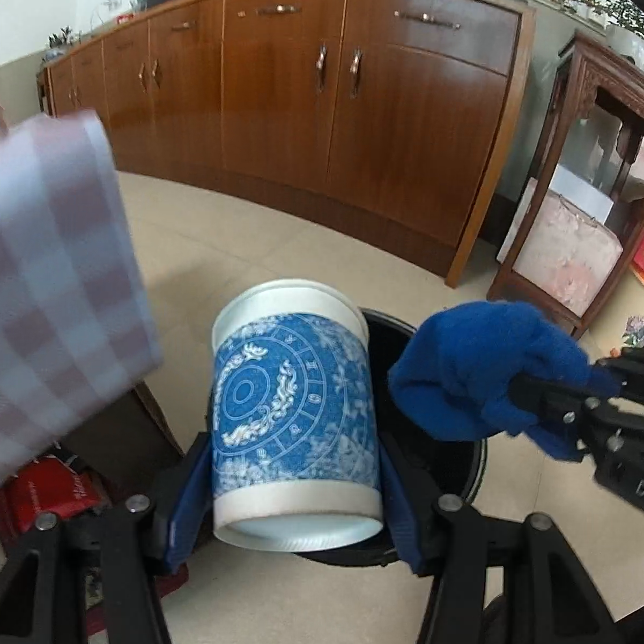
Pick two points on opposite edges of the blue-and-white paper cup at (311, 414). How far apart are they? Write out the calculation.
True size ≈ 5.3 cm
Endpoints: (212, 418), (373, 412)
Size in the image = √((373 - 212)² + (418 - 412)²) = 161 px
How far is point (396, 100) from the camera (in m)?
0.534
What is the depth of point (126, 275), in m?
0.091
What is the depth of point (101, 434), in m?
0.188
